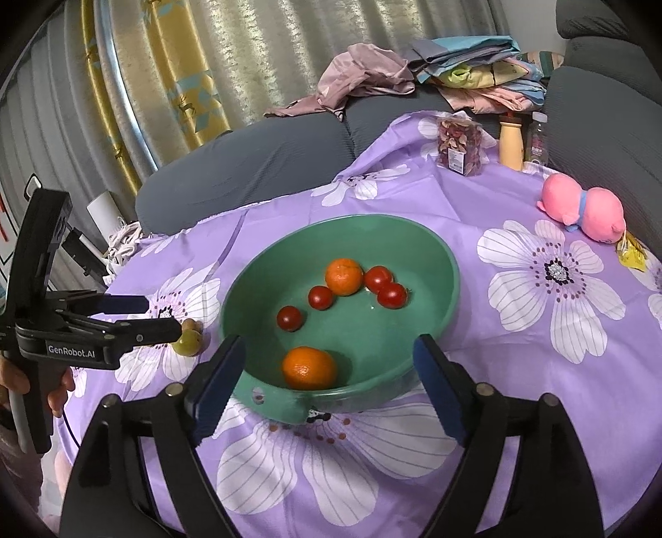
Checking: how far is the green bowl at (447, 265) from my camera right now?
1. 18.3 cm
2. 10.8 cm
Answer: 1
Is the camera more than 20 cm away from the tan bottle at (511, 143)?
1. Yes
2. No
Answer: 1
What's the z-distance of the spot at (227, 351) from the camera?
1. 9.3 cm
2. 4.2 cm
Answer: 1
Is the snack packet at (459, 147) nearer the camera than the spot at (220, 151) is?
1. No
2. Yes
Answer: 2
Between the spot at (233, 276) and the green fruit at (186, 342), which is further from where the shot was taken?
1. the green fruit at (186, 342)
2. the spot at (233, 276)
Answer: 2
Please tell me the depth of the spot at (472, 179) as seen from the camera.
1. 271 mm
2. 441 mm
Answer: 2
